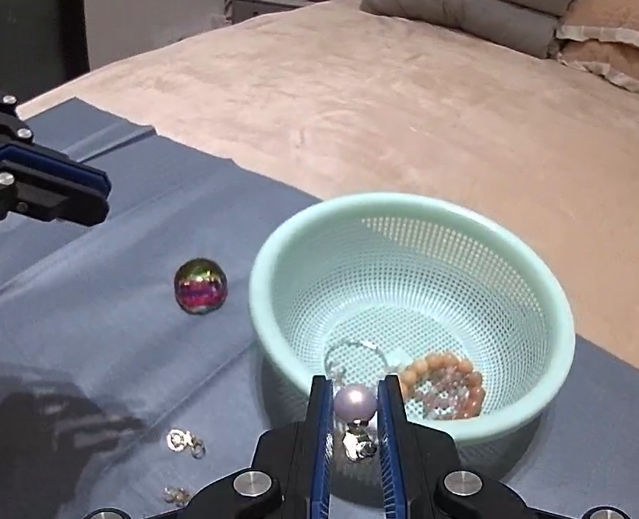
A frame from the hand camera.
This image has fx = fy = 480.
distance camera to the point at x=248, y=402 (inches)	12.0
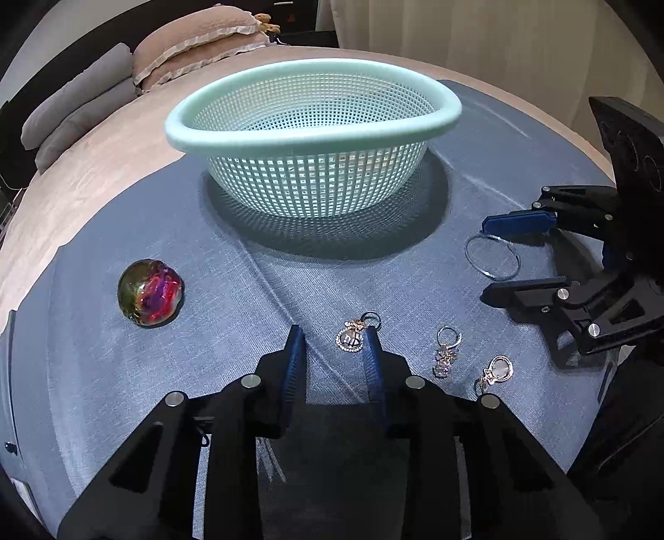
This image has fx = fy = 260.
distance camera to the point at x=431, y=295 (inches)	5.7
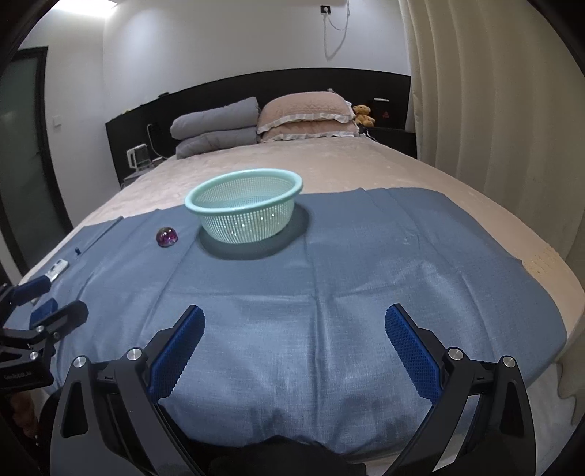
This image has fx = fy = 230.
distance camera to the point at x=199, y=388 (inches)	6.5
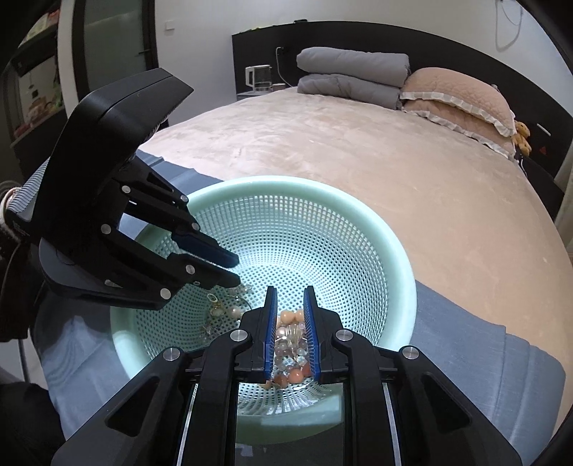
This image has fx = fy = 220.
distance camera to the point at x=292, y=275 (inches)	8.3
